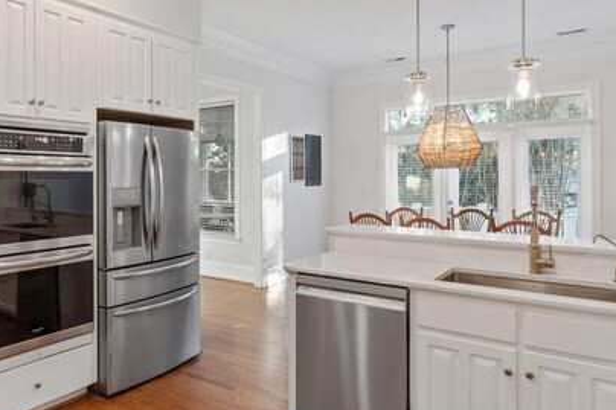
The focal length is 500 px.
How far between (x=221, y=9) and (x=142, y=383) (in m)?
3.35

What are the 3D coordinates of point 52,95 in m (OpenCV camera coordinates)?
(-1.48, -0.64, 2.69)

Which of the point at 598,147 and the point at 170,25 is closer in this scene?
the point at 170,25

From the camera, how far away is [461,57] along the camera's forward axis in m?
6.71

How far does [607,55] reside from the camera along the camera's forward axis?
6008 mm

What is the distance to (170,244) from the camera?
343 centimetres

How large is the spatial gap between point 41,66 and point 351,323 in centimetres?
221

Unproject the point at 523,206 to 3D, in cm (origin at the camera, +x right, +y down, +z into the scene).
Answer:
(260, 1, 653)

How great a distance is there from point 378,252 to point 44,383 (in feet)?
7.08

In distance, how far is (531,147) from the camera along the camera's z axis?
21.2 ft

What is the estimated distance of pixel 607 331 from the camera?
2117 mm

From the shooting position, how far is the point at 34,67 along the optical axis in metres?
2.58

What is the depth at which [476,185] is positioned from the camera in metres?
6.85

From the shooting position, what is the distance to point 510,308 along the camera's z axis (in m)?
2.30

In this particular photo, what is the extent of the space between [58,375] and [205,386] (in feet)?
3.13

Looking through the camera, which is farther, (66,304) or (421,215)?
(421,215)

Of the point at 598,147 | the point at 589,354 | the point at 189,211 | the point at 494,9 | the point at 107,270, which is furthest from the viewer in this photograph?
the point at 598,147

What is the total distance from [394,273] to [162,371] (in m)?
1.83

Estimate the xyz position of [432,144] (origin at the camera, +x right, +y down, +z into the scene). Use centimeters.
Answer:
(94, -48, 402)

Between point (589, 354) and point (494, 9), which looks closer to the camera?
point (589, 354)

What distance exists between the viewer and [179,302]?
11.6ft

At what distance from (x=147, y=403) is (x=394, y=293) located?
5.61 feet

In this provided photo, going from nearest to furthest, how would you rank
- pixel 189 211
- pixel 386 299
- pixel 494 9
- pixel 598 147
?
pixel 386 299 → pixel 189 211 → pixel 494 9 → pixel 598 147
